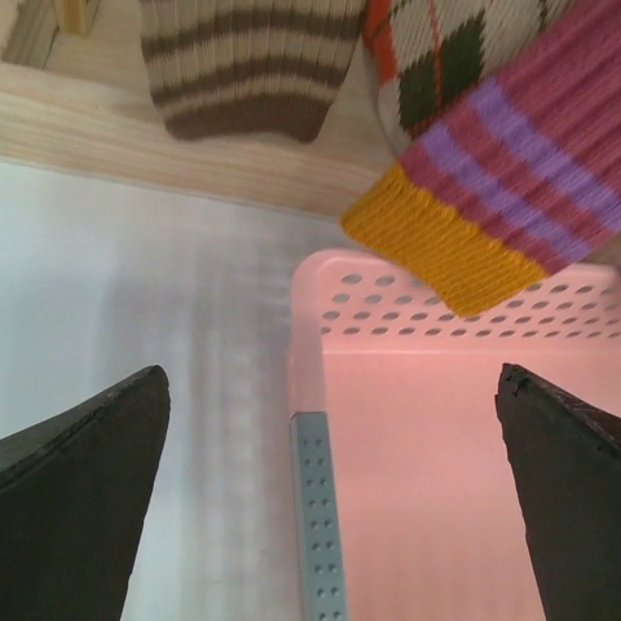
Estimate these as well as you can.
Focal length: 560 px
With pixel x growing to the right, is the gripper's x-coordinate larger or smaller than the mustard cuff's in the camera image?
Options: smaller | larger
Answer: smaller
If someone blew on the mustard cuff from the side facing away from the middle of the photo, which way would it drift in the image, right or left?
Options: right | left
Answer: left
